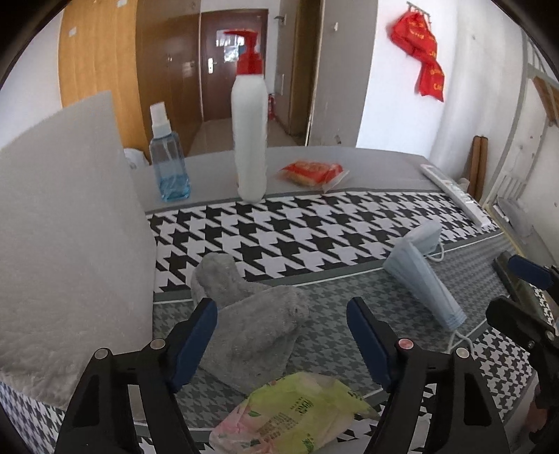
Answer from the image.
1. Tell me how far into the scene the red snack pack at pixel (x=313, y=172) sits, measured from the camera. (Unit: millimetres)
273
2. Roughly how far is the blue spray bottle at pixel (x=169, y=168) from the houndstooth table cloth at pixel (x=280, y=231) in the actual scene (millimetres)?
155
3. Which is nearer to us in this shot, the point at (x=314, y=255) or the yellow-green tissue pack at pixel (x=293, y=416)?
yellow-green tissue pack at pixel (x=293, y=416)
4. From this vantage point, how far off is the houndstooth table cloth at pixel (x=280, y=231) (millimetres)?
223
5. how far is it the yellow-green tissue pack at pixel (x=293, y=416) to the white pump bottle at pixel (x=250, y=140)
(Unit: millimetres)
229
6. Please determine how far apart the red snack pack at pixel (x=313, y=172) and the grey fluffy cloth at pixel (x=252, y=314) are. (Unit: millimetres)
203
